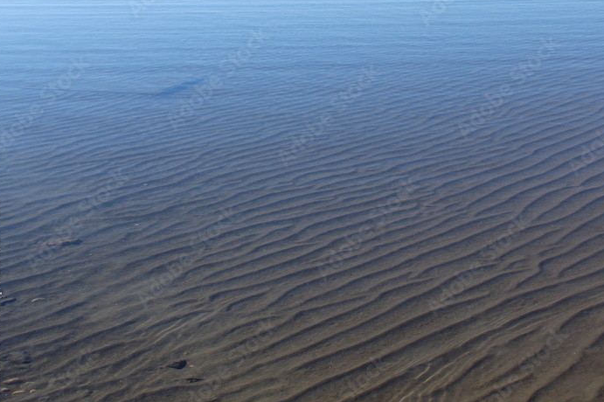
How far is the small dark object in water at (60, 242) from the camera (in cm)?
527.0
